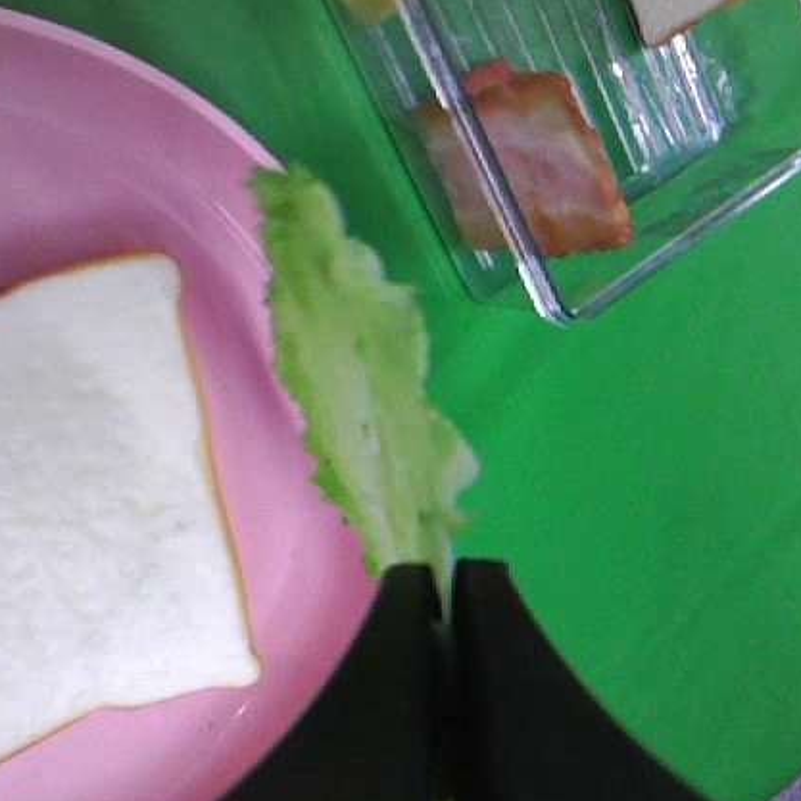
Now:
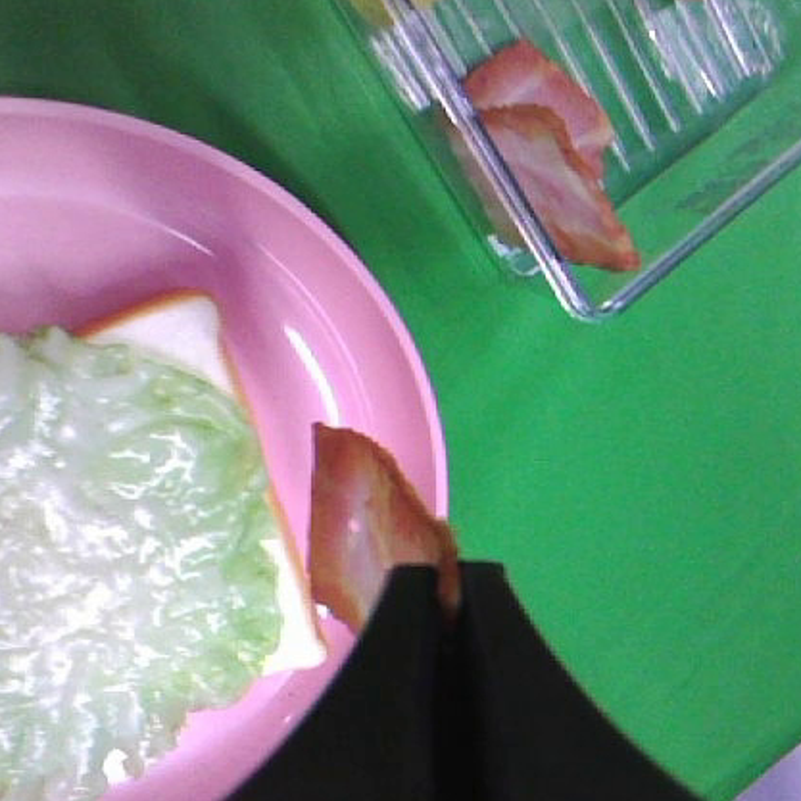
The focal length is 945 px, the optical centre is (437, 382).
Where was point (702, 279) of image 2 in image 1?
[656, 319]
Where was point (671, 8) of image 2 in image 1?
[637, 55]
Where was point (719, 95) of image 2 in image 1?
[676, 143]
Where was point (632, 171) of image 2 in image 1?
hidden
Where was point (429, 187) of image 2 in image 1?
[399, 189]
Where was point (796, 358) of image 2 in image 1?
[740, 410]
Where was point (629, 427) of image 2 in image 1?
[581, 461]
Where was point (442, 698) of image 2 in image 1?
on the gripper
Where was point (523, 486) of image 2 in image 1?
[473, 513]
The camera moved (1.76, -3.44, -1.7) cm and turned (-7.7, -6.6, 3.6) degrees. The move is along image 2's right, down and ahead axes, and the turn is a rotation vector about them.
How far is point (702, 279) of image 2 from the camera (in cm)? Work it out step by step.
Same point in image 1: (656, 319)
Lens distortion: small
Without the rotation = (656, 319) rotated by (7.7, 6.6, -3.6) degrees = (771, 167)
Shift in y = 167 - 279 = -112 px
Pixels from centre = 167 - 382 = -215 px
Depth = (focal length * move down - pixels from centre * move ahead) / shift = (945 * (-3.44) - (-215) * (-1.7)) / (-112) = (-3250.8 - 365.5) / (-112) = -3616.3 / (-112) = 32.3 cm
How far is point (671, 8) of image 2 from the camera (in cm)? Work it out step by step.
Same point in image 1: (637, 55)
Lens distortion: small
Without the rotation = (637, 55) rotated by (7.7, 6.6, -3.6) degrees = (743, -126)
Shift in y = -126 - 8 = -134 px
Pixels from centre = -126 - 382 = -508 px
Depth = (focal length * move down - pixels from centre * move ahead) / shift = (945 * (-3.44) - (-508) * (-1.7)) / (-134) = (-3250.8 - 863.6) / (-134) = -4114.4 / (-134) = 30.7 cm
